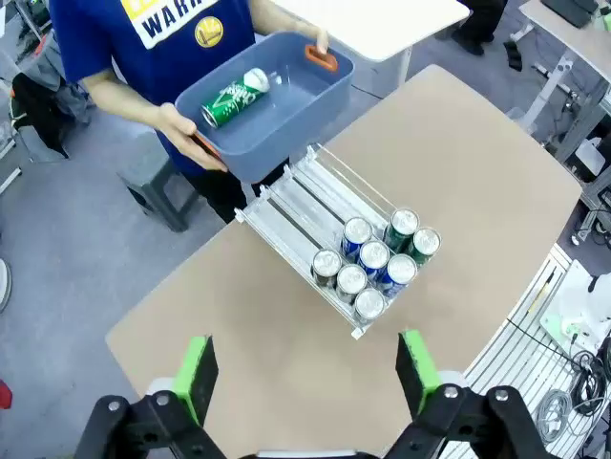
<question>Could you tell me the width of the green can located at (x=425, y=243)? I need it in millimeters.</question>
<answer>64</answer>
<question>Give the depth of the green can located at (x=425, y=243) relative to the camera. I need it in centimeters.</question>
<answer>58.5</answer>
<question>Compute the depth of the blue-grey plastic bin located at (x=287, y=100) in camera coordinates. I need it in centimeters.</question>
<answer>63.6</answer>
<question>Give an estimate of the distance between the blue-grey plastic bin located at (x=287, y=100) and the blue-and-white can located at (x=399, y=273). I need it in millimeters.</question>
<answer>384</answer>
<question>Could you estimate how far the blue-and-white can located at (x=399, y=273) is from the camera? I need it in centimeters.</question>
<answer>57.1</answer>
